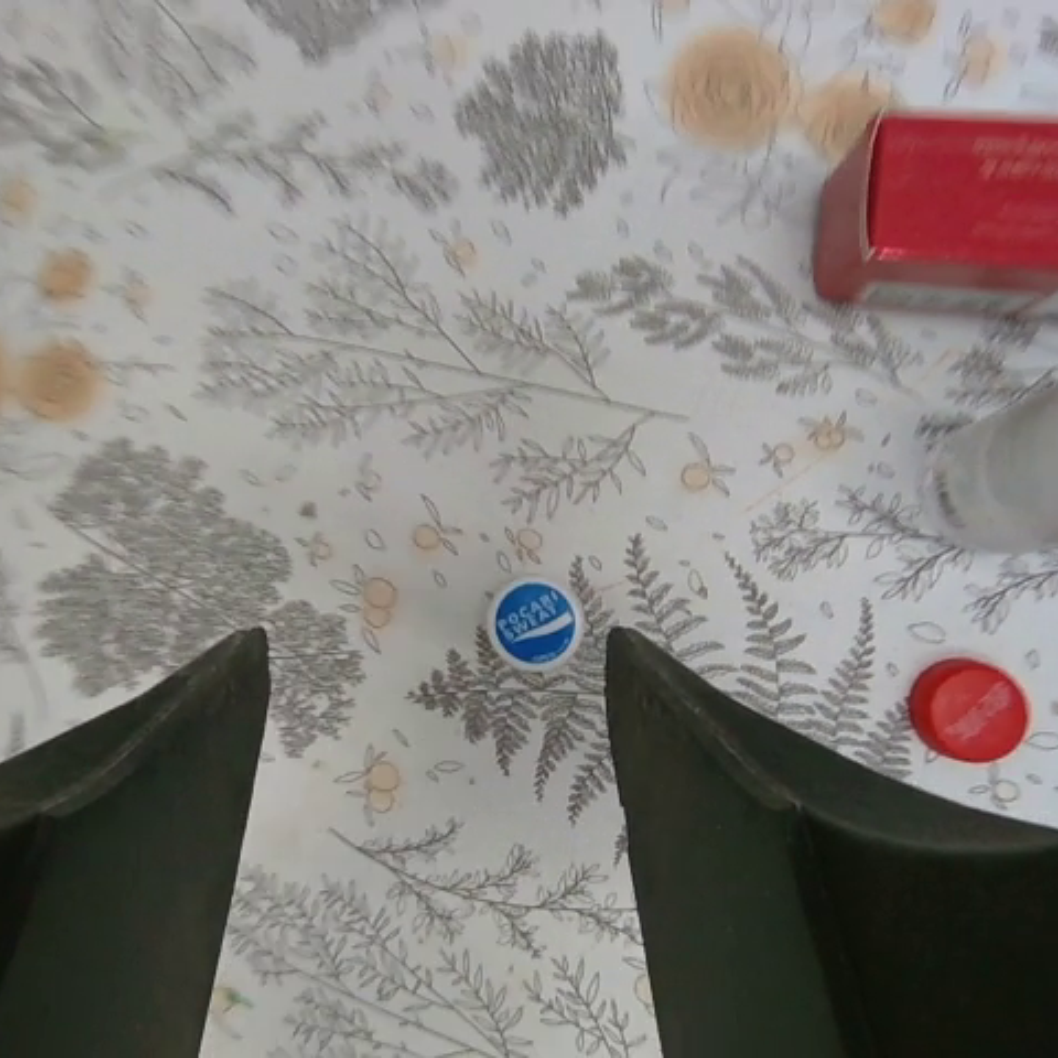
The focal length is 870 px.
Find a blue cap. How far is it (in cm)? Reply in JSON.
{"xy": [534, 622], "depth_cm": 26.3}
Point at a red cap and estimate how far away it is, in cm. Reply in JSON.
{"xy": [966, 710], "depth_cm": 24.6}
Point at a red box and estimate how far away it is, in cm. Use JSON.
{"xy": [1006, 199], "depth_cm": 22.0}
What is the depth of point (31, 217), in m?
0.316
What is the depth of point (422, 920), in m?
0.278
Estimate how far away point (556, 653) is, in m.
0.262
